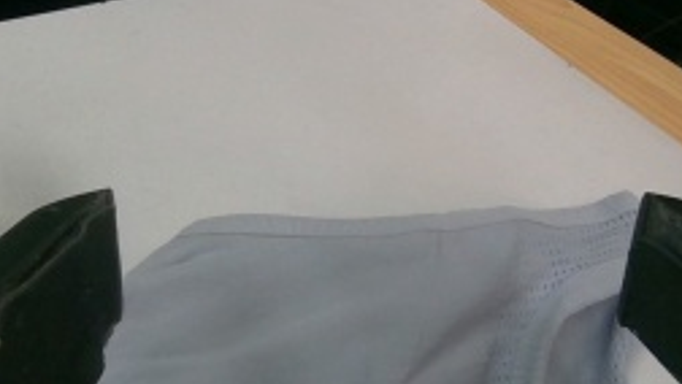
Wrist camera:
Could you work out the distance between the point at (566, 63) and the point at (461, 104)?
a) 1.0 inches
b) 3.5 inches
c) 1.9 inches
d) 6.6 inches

b

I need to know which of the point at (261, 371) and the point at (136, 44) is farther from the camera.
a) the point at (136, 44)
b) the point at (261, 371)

a

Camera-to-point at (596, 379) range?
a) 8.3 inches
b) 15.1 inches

a

